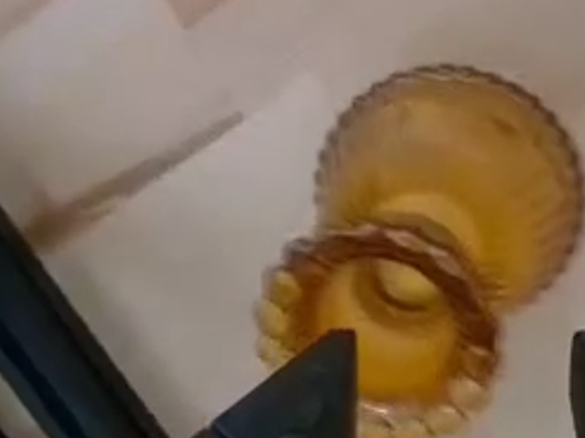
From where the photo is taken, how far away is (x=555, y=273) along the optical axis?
0.19 meters

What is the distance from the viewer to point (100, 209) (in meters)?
0.24

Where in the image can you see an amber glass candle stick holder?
(432, 256)

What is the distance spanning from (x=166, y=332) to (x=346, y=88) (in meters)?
0.10

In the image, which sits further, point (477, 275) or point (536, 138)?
point (536, 138)

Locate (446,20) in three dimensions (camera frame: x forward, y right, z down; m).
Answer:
(0.185, 0.038, -0.049)

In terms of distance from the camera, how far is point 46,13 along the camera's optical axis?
222 millimetres

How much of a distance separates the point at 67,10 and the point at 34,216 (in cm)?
6.4

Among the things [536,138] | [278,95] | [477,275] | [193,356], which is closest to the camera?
[477,275]

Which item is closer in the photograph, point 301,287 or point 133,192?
point 301,287

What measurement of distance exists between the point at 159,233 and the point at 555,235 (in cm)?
11.4

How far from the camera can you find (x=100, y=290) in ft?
0.80

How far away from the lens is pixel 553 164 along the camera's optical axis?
0.18 metres

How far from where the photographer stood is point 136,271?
23.8 cm

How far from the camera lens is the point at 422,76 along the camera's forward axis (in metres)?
0.19

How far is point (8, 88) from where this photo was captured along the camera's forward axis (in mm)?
234

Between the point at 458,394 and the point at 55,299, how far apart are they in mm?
160

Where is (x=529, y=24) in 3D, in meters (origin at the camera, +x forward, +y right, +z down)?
(0.179, 0.057, -0.046)
